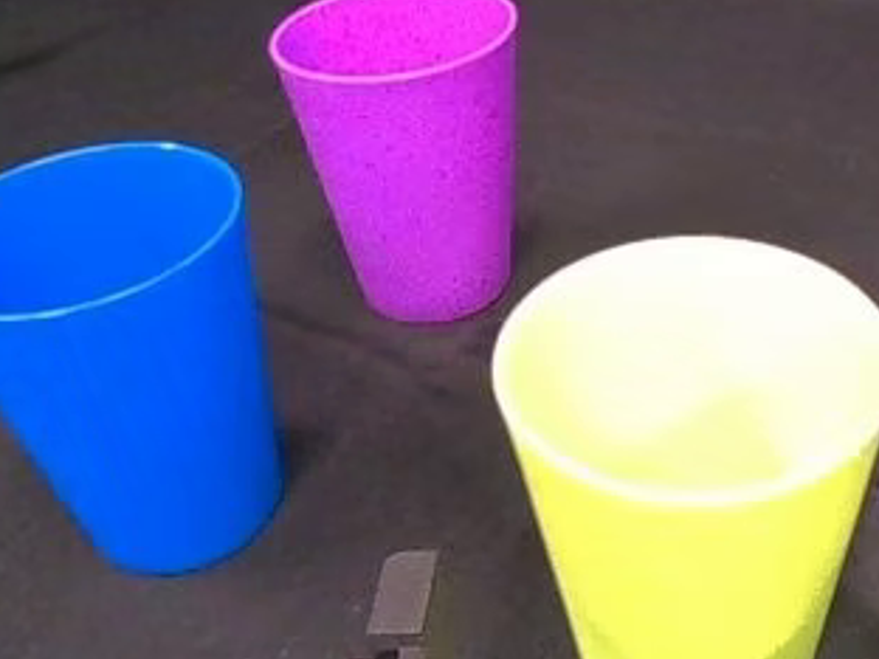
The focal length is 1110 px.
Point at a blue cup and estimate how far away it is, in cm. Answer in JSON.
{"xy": [105, 347], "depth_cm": 19.9}
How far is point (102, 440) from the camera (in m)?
0.214
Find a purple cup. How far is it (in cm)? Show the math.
Pixel: (404, 145)
Edges: (308, 152), (516, 152)
Span in pixels = 516 - 308 = 208 px
True span: about 5.4 cm
Depth = focal length * true span / span in pixels = 1110 * 5.4 / 208 = 28.8 cm
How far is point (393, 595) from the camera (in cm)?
16.8
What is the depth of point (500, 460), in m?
0.273
